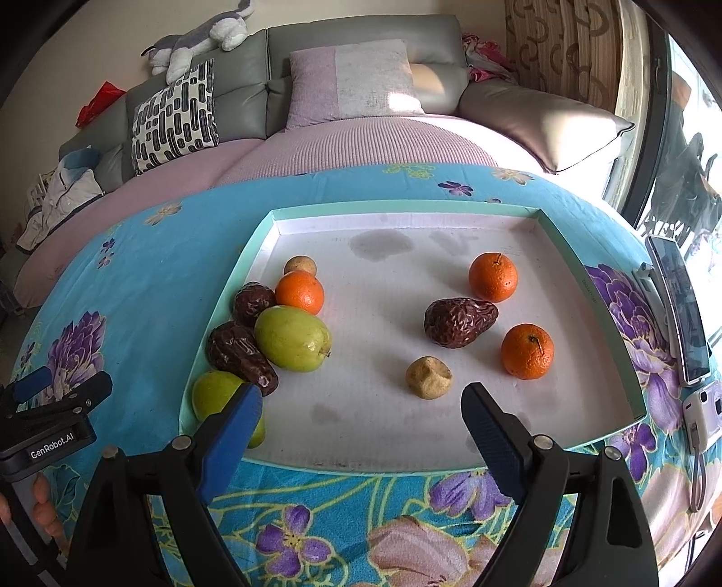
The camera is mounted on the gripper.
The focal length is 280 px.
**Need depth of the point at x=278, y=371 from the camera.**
Looking through the camera, the point at x=278, y=371 is about 17.5 centimeters away.

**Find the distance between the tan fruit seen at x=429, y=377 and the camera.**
The image puts the tan fruit seen at x=429, y=377 at a depth of 14.2 centimeters.

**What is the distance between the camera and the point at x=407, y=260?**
The distance from the camera to the point at x=407, y=260 is 23.4 centimeters.

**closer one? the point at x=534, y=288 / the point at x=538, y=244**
Of the point at x=534, y=288 and the point at x=538, y=244, nearest the camera position is the point at x=534, y=288.

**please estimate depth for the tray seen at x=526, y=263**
Relative to the camera, the tray seen at x=526, y=263 sits at a depth of 22.2 centimeters.

